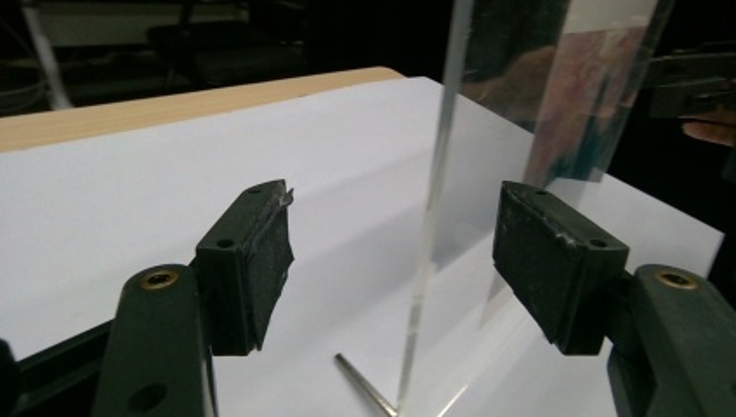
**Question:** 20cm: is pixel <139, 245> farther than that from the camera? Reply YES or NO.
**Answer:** YES.

